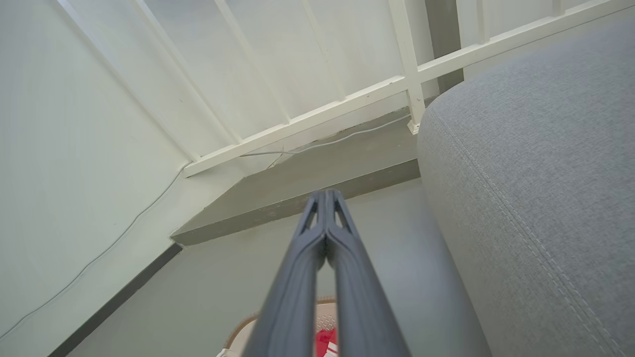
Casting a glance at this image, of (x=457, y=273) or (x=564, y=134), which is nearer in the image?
(x=564, y=134)

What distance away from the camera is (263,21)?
2.552ft

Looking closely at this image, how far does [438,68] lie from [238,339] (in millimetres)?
754

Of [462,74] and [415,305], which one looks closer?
[415,305]

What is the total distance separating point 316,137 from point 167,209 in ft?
2.028

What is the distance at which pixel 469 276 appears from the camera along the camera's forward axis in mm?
285

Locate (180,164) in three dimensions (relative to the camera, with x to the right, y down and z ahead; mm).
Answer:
(-486, -49, 855)

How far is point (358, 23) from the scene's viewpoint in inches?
30.40

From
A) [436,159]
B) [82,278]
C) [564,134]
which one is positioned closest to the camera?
[564,134]

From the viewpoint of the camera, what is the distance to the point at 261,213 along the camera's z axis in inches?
31.58

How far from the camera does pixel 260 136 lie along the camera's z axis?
77.7 cm

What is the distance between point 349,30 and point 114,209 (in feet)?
3.150

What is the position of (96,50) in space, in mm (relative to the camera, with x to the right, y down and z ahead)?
(-604, -349, 633)

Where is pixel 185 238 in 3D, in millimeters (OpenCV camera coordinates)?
(-493, 227, 900)

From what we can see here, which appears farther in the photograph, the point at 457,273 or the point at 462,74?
the point at 462,74

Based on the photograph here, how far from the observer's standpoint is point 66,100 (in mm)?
633

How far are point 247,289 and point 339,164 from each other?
451mm

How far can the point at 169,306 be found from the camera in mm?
729

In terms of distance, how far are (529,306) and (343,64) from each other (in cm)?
84.1

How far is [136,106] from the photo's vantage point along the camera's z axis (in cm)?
73.8

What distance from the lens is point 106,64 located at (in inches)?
25.96

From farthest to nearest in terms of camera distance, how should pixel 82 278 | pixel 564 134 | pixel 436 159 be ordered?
pixel 82 278, pixel 436 159, pixel 564 134

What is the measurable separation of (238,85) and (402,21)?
579 millimetres
